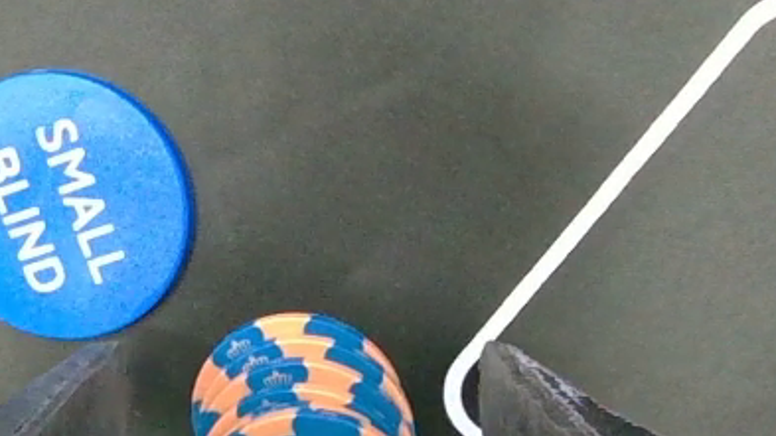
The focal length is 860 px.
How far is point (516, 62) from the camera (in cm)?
14.0
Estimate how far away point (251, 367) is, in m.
0.151
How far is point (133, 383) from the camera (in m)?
0.163
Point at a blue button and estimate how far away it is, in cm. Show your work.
Location: (62, 186)
Opposite edges: (62, 72), (62, 338)
Apparent size = 338 - 72 = 266 px
Physical size ≈ 4.8 cm
Depth = focal length * physical size / apparent size = 860 * 4.8 / 266 = 15.5 cm
